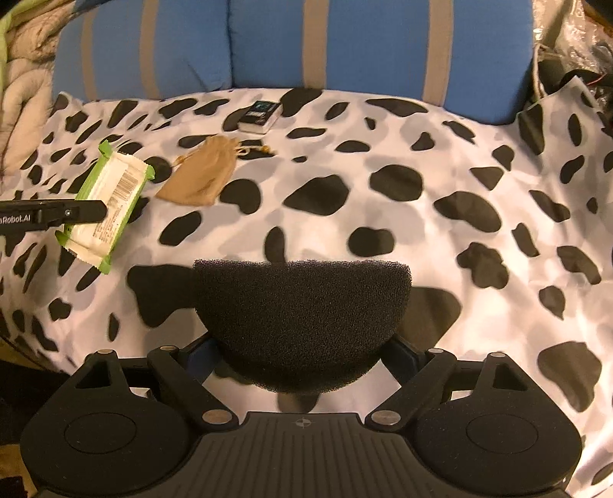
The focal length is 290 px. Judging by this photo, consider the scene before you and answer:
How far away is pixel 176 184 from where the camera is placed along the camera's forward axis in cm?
36.4

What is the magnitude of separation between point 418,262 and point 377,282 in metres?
0.16

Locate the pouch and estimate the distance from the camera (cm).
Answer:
[201,174], 37.0 cm

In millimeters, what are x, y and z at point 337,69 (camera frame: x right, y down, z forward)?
(62, -355, 428)

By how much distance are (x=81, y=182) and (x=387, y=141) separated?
0.55 m

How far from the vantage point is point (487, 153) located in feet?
1.16

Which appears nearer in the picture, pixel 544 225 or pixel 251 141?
pixel 544 225

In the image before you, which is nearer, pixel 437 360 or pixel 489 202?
pixel 437 360

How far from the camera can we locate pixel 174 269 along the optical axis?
293 mm

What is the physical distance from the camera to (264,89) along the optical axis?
0.49 metres

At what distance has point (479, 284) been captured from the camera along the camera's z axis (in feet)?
0.79

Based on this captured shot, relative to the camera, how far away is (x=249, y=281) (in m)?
0.12

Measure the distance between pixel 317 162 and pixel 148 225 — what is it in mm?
241

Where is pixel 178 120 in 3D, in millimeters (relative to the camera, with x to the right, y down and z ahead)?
(-236, -276, 455)

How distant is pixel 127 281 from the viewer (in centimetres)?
28.6

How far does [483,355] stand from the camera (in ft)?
0.71

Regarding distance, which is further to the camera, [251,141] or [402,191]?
[251,141]

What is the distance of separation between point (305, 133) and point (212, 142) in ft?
0.48
